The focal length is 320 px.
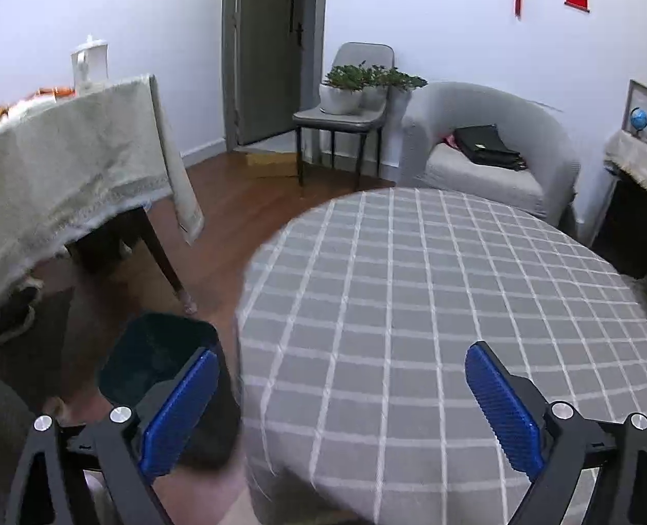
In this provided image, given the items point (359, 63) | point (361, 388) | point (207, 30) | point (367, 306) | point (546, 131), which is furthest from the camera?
point (207, 30)

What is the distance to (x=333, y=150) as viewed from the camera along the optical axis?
184.6 centimetres

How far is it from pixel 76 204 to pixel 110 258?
81.8cm

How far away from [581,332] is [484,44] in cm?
161.6

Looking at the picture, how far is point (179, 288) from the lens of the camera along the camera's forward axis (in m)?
0.925

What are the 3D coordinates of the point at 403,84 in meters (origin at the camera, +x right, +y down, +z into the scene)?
(0.388, -0.881, 1.350)

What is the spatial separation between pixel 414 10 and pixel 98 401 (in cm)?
216.0

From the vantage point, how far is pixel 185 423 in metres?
0.080

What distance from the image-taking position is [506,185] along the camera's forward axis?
1.005 metres

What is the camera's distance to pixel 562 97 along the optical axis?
3.621 ft

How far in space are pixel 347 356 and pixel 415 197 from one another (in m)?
0.313

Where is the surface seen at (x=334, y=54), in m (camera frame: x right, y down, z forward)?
(0.049, -1.246, 1.603)

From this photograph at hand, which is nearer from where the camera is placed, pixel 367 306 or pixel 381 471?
pixel 381 471

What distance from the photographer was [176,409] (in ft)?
0.250

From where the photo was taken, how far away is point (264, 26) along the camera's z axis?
205.7 cm

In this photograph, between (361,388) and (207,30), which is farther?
(207,30)

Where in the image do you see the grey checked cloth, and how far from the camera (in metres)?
(444,301), 0.284 metres

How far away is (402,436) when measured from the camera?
180 millimetres
